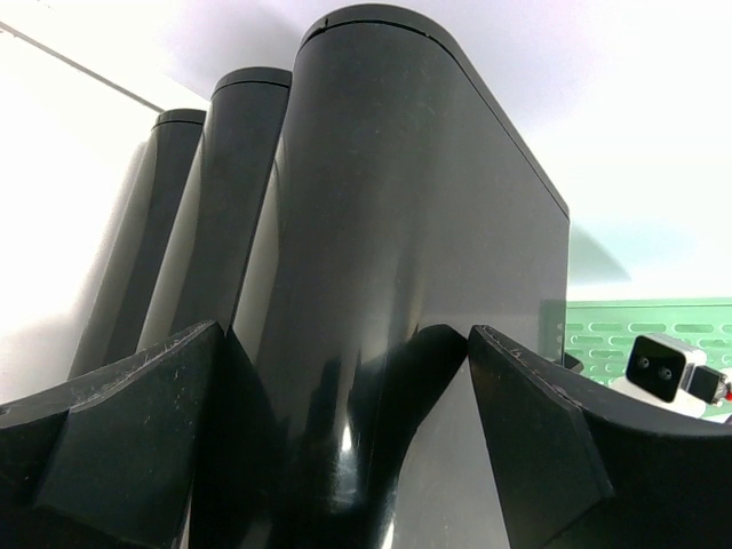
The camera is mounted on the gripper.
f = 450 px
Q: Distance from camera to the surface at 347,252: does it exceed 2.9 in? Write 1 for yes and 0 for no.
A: 1
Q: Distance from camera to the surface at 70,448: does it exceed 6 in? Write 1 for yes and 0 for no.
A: 0
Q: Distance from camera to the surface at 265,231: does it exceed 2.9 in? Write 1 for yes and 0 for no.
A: 1
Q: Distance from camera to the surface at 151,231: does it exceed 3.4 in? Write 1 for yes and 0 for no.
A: 1
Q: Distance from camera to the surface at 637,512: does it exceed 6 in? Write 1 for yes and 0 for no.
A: 0
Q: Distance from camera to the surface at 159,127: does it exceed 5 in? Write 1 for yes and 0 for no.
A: 1
